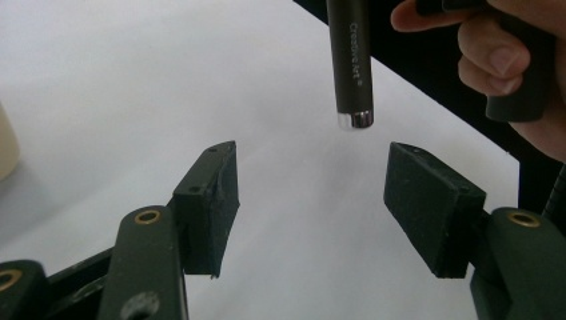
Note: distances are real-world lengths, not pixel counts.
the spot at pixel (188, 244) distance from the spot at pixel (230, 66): 0.235 m
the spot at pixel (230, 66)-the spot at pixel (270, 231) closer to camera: The spot at pixel (270, 231)
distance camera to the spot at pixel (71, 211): 0.157 m
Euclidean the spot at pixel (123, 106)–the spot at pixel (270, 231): 0.139 m
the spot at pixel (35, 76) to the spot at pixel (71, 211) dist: 0.110 m
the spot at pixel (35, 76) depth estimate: 0.198 m
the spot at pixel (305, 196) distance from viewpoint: 0.221 m
